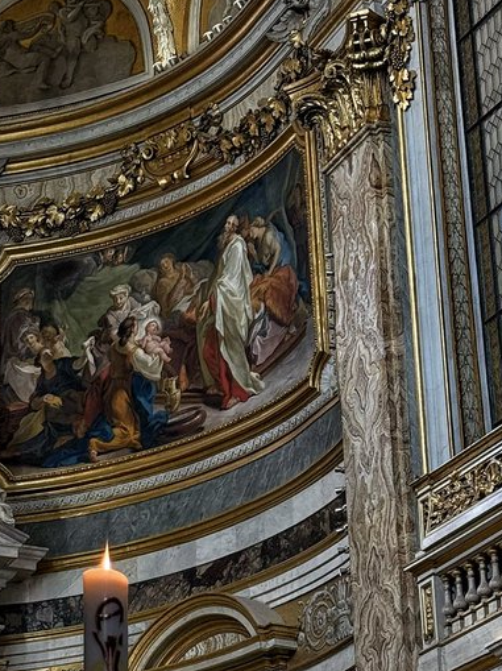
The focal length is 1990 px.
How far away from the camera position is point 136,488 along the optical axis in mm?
16326

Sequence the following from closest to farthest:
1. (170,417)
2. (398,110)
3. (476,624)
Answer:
(476,624), (398,110), (170,417)

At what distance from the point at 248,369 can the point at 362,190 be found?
2511mm

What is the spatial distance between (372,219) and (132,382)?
388 cm

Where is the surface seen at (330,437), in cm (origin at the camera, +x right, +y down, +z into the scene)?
(56, 72, 1433)

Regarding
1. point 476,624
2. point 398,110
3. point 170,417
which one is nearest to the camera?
point 476,624

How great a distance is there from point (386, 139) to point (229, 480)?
3255 mm

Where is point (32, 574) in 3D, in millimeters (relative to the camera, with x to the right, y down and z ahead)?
(-1825, 1990, 16643)

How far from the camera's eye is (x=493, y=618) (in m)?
11.4

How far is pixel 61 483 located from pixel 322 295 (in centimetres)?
348

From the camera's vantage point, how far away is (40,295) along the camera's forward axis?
696 inches

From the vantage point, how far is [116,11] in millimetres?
18564

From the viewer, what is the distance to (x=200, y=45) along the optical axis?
1699cm

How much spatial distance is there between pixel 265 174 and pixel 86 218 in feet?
7.44

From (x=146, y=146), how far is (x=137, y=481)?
2961mm

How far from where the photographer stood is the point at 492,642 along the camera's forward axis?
37.1 feet

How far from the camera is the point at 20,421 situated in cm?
1735

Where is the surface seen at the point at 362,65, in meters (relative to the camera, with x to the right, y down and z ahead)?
(0.78, -1.89, 13.98)

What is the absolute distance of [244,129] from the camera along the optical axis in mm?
16055

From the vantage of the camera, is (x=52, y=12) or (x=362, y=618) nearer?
(x=362, y=618)

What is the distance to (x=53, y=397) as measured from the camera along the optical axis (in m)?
17.3

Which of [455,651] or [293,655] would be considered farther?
[293,655]
